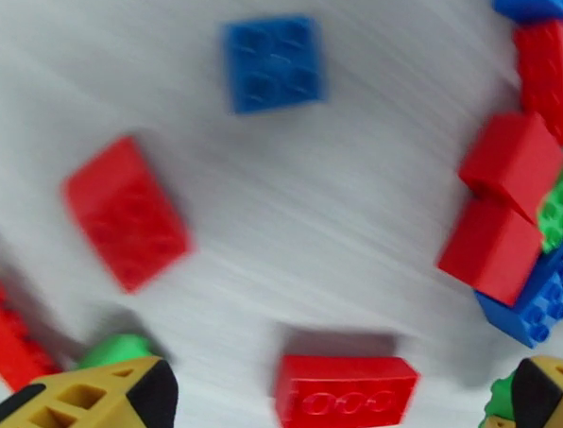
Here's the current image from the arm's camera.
- distance the loose legos at (343, 389) to the surface at (471, 103): 14.8 centimetres.
- the surface at (406, 123) z-depth: 16.5 centimetres.
- the surface at (511, 270) depth estimate: 15.7 centimetres.
- sensor-to-loose legos at (343, 389) distance: 16.1 centimetres.
- estimated depth of the surface at (509, 365): 21.9 centimetres.
- the surface at (509, 365) → the surface at (511, 270) length: 10.9 centimetres.
- closer: the surface at (167, 91) or the surface at (471, 103): The surface at (167, 91).
- distance camera to the surface at (193, 343): 15.9 centimetres.
